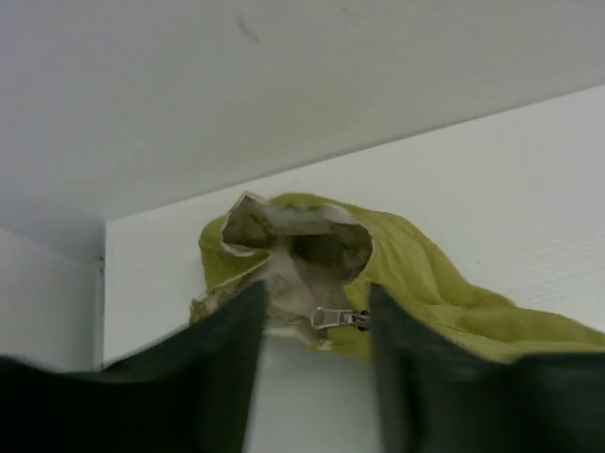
the jacket near <434, 292> distance from viewpoint (centimeters)	36.5
hand lateral shift for the jacket near <434, 292> (centimeters; positive means left)	-9.8
